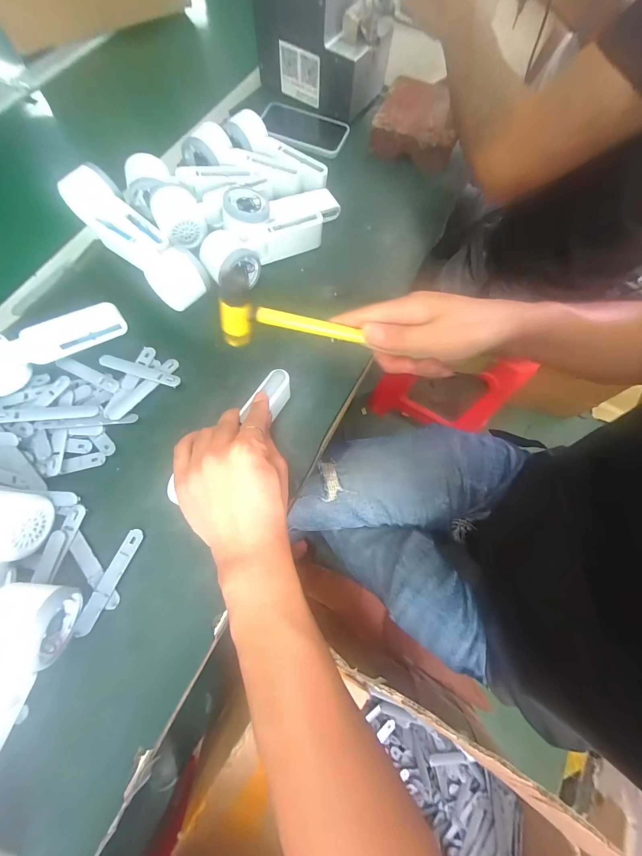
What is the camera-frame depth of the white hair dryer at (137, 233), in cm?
39.0
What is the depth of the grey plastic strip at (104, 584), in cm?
29.2
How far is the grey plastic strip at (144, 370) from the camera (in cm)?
35.6
